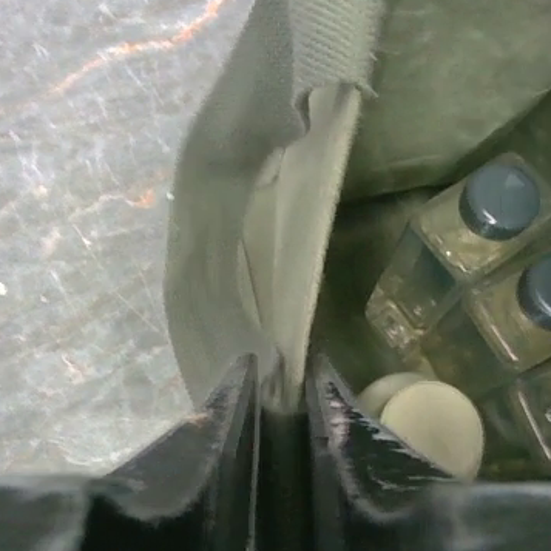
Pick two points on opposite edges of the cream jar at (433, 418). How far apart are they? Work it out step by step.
Physical size: about 5.8 cm
Endpoints: (382, 378), (482, 457)
Apparent size = sqrt((482 - 382)^2 + (457 - 378)^2) = 127 px
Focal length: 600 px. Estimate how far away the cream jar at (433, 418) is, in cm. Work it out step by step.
Depth = focal length * physical size / apparent size = 600 * 5.8 / 127 = 27.4 cm
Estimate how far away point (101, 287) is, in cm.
44.8
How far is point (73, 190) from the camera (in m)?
0.473
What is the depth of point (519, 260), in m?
0.289
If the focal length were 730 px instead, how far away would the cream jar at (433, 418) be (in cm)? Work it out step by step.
Depth = focal length * physical size / apparent size = 730 * 5.8 / 127 = 33.3 cm
